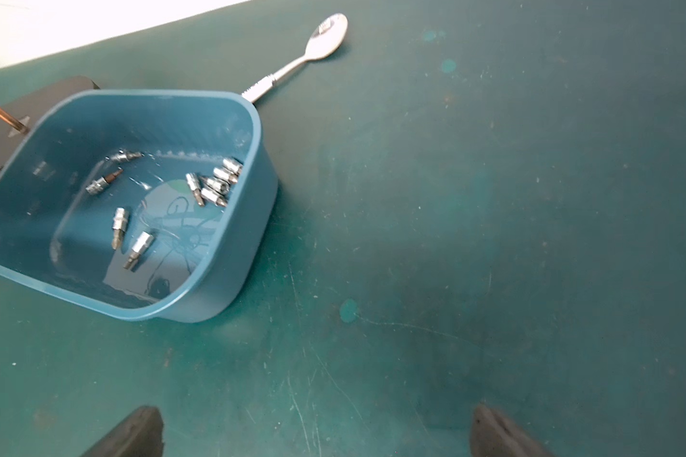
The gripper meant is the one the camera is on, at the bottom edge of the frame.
In this wrist-cam shot, should you move up or down to point straight at the spoon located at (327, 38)? Up
left or right of the gripper, the spoon? Right
Please say whether the shallow blue plastic storage box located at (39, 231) lies to the right of the robot's hand. True or false? False
